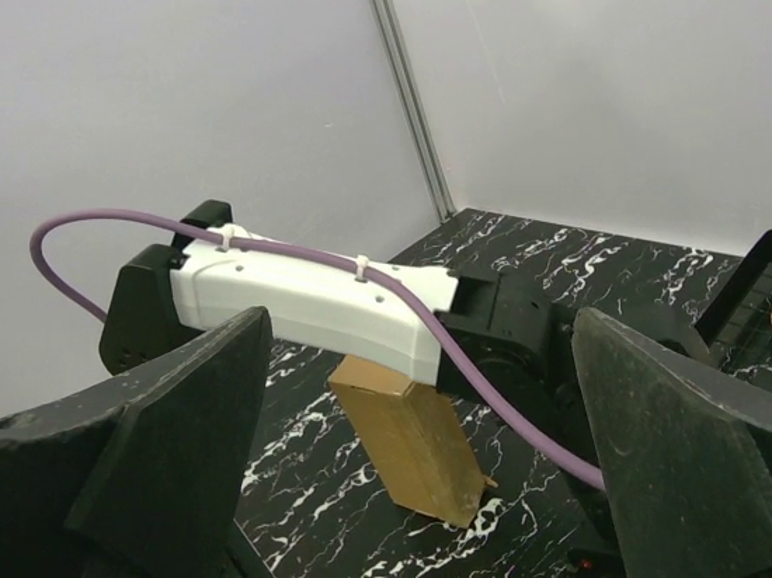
**am i left of the brown box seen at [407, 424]**
No.

**What's the approach-axis offset to the brown box from the fingertips? [cm] Leave out the unit.**
11

